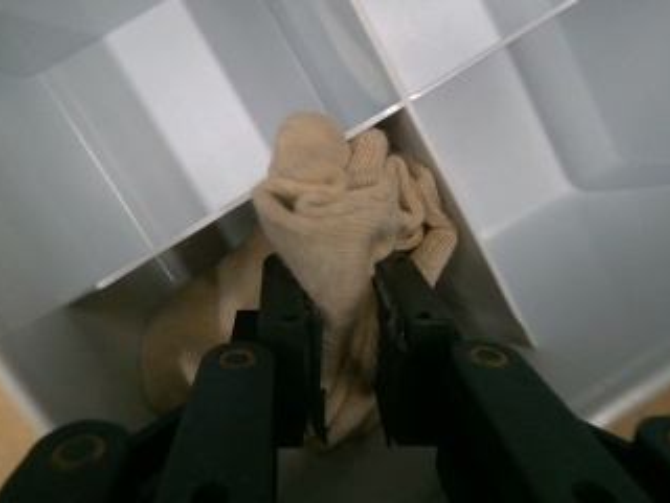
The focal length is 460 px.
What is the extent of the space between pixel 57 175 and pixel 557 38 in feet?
0.492

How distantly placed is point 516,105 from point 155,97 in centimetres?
11.2

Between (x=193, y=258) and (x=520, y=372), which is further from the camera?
(x=193, y=258)

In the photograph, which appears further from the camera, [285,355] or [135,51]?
[135,51]

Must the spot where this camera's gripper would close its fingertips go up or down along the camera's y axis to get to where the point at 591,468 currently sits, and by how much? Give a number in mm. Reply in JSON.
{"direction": "down", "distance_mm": 17}

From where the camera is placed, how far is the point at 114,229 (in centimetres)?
12.5

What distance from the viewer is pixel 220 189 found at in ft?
0.450

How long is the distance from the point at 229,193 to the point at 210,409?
0.299 ft

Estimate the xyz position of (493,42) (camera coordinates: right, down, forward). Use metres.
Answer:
(0.049, -0.065, 0.147)

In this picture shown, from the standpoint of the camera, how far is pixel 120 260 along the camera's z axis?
0.117 m

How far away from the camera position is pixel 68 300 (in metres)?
0.083

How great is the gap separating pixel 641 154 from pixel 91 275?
16.0 centimetres

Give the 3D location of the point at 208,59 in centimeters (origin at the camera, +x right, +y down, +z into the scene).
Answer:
(-3.8, -5.7, 13.2)

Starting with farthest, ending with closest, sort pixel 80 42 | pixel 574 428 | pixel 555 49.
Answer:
pixel 555 49 → pixel 80 42 → pixel 574 428

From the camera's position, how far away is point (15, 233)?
7.9cm

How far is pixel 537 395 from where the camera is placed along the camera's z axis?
6.3 cm

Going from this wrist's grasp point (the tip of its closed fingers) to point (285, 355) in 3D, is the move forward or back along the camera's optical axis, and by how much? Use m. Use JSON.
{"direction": "back", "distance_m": 0.039}

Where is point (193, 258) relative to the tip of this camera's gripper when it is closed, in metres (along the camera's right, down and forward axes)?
(-0.042, -0.004, 0.024)

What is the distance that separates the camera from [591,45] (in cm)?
13.9

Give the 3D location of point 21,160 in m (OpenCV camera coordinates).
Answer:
(-0.070, -0.020, 0.096)

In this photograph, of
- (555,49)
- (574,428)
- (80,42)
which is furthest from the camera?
(555,49)

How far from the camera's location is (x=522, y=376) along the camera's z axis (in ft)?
0.220

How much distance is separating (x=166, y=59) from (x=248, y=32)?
0.083ft

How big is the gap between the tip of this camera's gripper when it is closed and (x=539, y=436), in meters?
0.064

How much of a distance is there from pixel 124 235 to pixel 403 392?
9.3cm

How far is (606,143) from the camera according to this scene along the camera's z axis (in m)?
0.153

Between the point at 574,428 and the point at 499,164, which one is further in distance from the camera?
the point at 499,164
